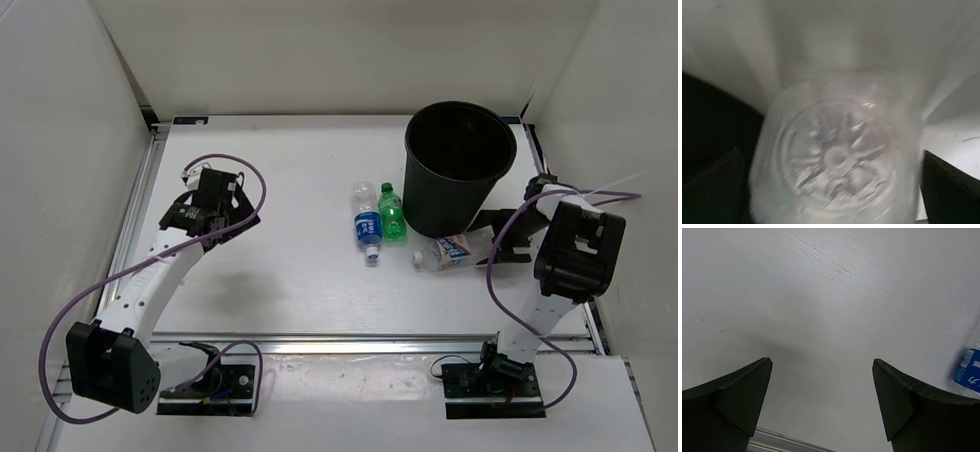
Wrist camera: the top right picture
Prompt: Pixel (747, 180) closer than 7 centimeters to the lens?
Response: No

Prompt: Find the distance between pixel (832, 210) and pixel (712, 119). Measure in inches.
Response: Estimated: 3.0 inches.

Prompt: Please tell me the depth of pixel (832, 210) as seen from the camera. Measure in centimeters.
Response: Depth: 12.3 centimeters.

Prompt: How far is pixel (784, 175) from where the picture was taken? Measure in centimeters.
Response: It's 12.6 centimeters away.

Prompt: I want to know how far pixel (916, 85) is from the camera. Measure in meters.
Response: Somewhere near 0.118 meters.

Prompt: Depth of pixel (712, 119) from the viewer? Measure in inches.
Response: Around 6.0 inches.

